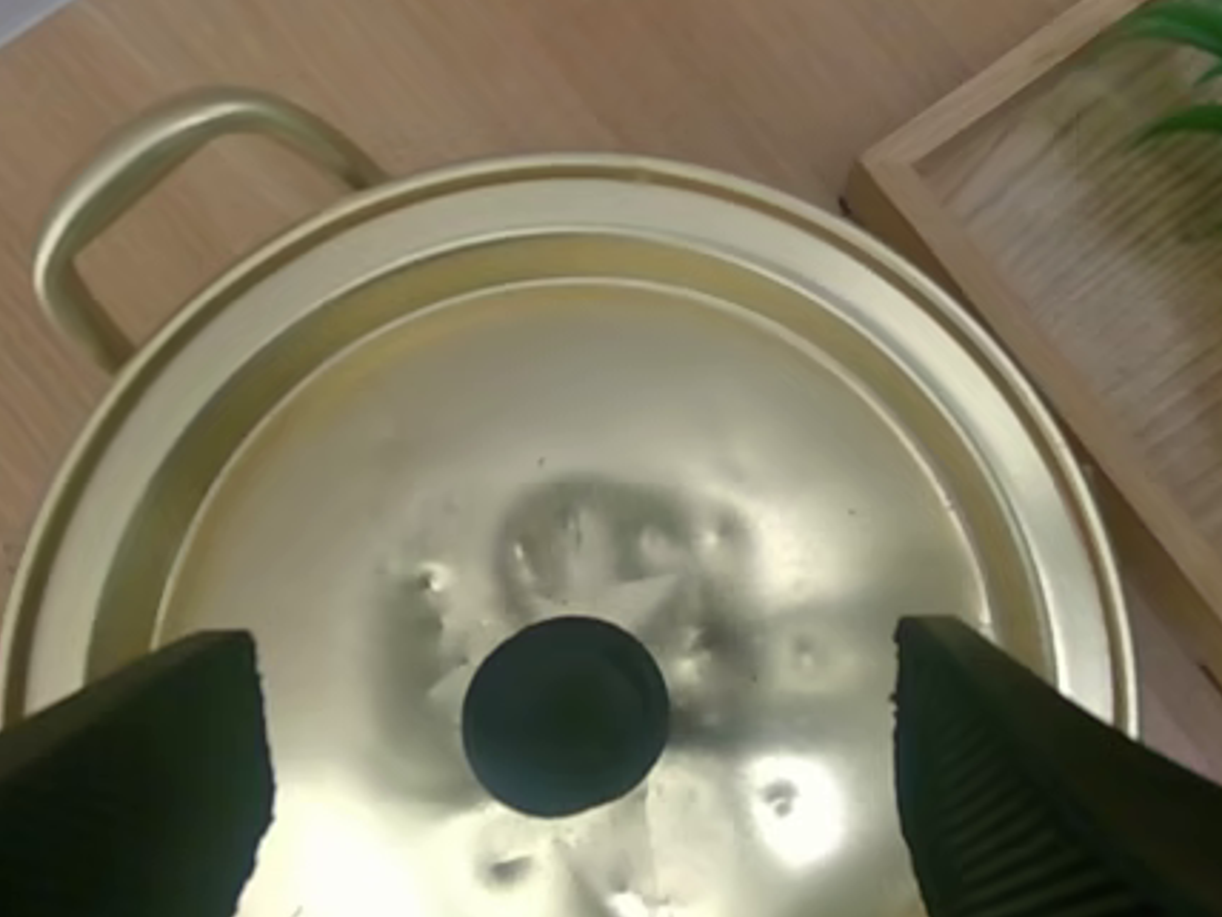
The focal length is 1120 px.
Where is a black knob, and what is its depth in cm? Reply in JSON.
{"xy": [566, 715], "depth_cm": 14.1}
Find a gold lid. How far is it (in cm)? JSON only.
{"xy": [718, 469], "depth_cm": 17.3}
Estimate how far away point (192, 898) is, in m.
0.102
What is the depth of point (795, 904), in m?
0.164
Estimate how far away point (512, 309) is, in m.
0.179
